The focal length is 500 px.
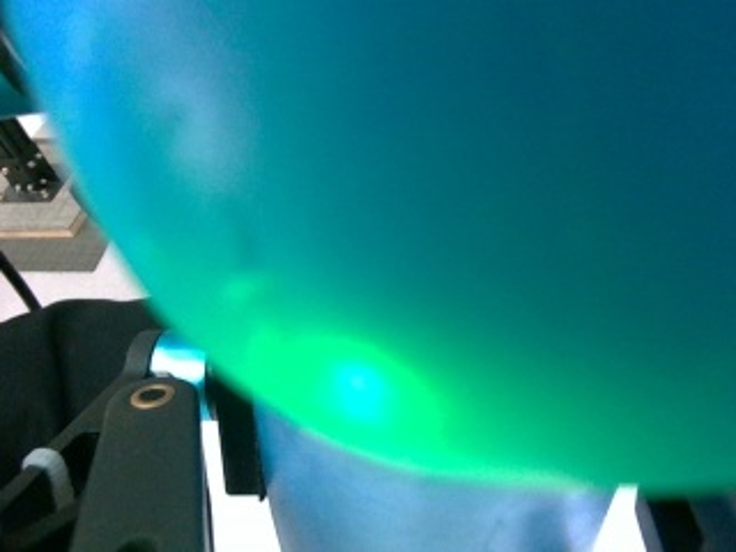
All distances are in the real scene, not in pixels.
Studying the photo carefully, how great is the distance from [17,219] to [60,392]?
116.3 centimetres

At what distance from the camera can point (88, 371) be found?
299 mm

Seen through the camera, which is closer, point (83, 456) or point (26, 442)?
point (83, 456)

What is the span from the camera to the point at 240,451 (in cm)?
9.4

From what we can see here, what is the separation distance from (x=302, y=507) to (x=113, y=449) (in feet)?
0.115

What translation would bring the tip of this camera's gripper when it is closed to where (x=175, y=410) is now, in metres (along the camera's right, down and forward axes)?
(-0.032, 0.013, -0.041)

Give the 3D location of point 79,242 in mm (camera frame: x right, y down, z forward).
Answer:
(-676, -78, 1138)

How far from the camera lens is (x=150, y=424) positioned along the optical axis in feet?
0.226

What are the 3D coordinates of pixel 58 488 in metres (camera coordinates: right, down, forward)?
(-0.045, 0.031, 0.071)

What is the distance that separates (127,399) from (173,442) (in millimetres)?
15

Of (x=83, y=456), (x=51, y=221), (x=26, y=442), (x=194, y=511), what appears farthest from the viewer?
(x=51, y=221)

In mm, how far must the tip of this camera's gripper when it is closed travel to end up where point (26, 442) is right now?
265

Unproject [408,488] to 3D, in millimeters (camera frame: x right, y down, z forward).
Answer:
(6, 30, 71)

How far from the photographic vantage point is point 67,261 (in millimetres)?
1105

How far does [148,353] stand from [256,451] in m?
0.027

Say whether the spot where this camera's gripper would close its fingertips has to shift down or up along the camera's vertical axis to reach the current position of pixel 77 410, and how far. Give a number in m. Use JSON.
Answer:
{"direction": "down", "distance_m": 0.072}

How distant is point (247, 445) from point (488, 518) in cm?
4.5

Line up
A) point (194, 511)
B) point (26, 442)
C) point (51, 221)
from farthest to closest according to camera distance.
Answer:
point (51, 221), point (26, 442), point (194, 511)

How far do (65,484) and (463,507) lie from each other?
0.059m

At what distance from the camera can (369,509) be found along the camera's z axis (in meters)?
0.076

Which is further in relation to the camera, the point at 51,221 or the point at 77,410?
the point at 51,221

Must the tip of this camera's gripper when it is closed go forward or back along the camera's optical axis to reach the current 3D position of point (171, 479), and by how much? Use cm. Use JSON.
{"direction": "back", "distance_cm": 5.4}

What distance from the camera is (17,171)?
1.200 meters

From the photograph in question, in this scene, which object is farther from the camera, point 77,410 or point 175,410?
point 77,410

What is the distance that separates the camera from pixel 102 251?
3.644 feet

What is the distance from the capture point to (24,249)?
1.145 metres

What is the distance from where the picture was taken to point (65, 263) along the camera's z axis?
109.9 centimetres
